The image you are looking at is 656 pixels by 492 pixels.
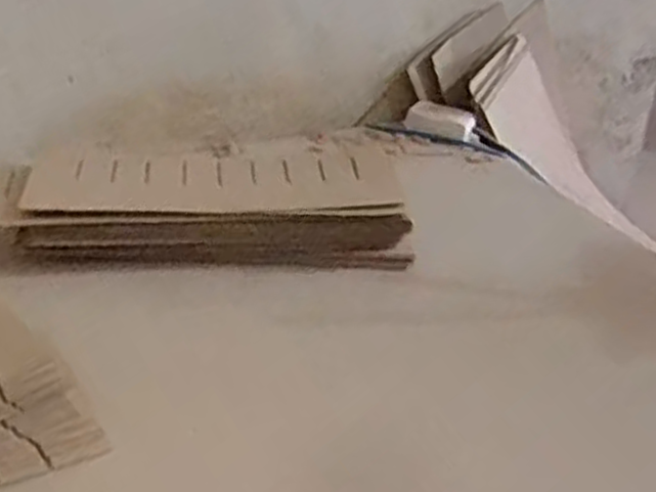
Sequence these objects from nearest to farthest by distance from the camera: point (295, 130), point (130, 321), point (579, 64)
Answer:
1. point (130, 321)
2. point (295, 130)
3. point (579, 64)

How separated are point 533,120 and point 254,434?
0.724 meters

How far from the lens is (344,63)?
105.4 centimetres

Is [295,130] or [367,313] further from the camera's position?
[295,130]

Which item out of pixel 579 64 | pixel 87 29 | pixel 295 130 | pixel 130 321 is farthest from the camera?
pixel 579 64

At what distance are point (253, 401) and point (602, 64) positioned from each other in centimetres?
83.9

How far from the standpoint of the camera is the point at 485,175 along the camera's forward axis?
39.21 inches

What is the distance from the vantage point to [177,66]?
980 mm

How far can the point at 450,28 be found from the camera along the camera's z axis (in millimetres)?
1074

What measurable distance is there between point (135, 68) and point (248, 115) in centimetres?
15.1

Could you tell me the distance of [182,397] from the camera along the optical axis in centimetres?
79.6

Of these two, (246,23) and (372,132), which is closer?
(246,23)

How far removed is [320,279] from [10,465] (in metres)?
0.346

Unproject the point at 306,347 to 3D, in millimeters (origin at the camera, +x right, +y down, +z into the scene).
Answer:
(-21, 100, 811)

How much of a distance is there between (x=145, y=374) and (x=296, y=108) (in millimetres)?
419

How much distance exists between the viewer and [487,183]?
0.978 meters

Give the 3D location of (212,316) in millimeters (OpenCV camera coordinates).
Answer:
(-112, 68, 794)

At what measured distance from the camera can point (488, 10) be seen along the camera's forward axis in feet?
3.468

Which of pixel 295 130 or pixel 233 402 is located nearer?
pixel 233 402

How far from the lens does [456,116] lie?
3.573 ft

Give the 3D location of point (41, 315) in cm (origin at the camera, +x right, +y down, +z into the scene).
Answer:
(-26.8, 6.5, 76.7)

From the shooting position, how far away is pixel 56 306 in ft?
2.528

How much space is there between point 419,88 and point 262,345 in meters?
0.472
